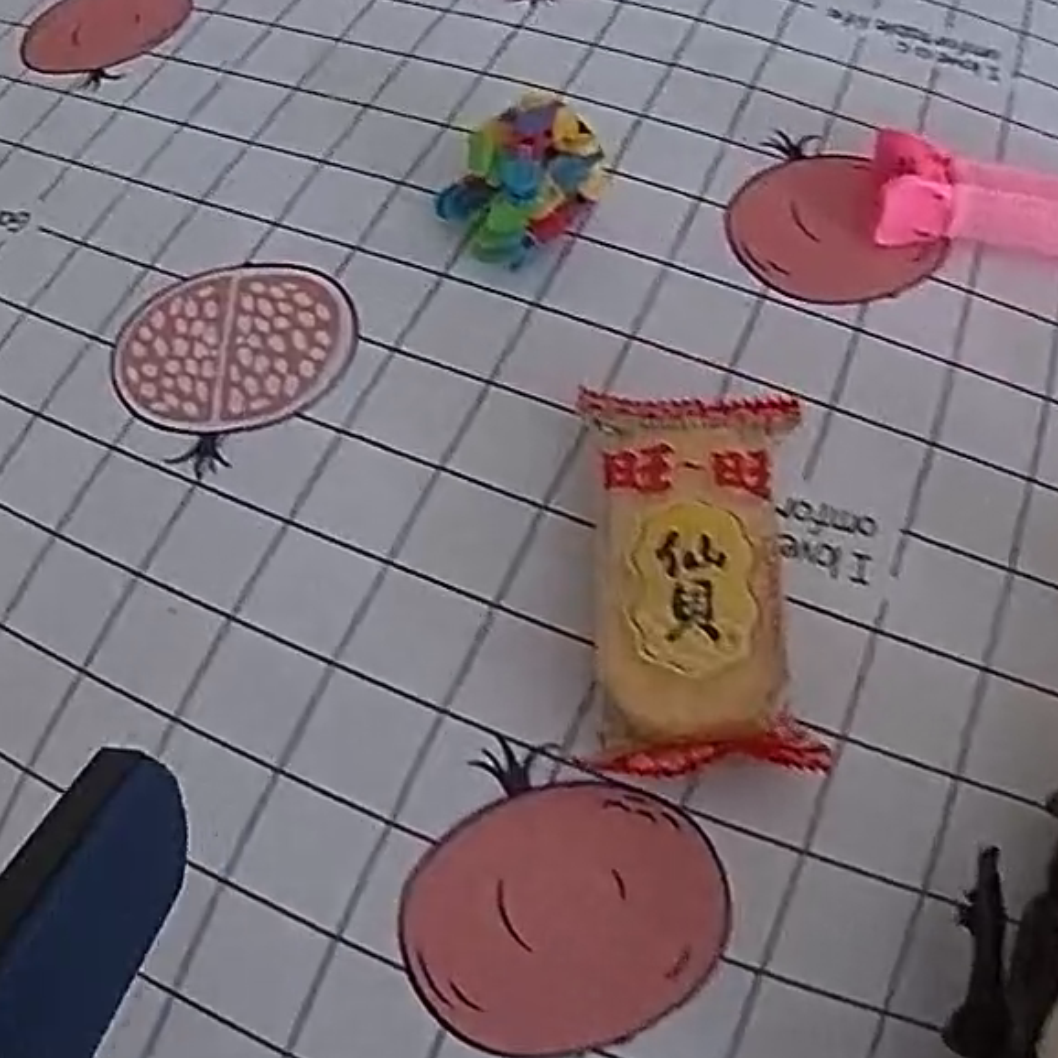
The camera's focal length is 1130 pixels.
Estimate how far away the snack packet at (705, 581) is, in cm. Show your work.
Real span: about 4.2 cm
Edge pixels: (593, 587), (781, 578)
Apparent span = sqrt((781 - 593)^2 + (587 - 578)^2) = 188 px
Depth = focal length * real span / apparent span = 1130 * 4.2 / 188 = 25.2 cm
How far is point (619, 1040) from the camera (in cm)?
21.5
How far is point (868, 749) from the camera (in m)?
0.253
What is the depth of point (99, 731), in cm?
24.3
